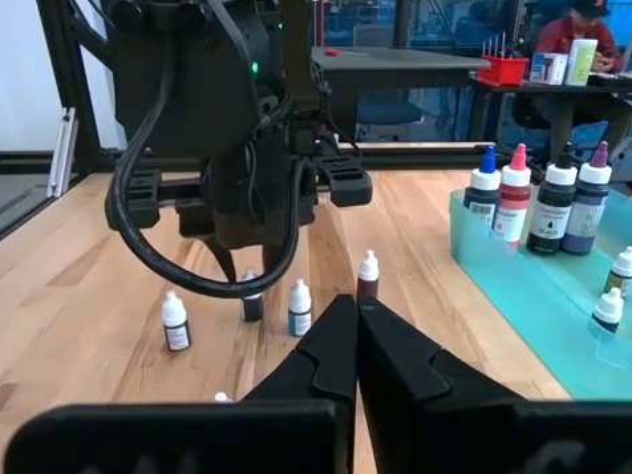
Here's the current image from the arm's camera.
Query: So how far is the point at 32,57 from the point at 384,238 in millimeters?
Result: 2598
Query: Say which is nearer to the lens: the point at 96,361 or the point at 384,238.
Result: point at 96,361
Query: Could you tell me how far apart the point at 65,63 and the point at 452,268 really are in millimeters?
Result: 639
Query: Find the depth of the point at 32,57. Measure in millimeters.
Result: 2301
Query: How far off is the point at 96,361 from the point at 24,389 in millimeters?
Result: 47
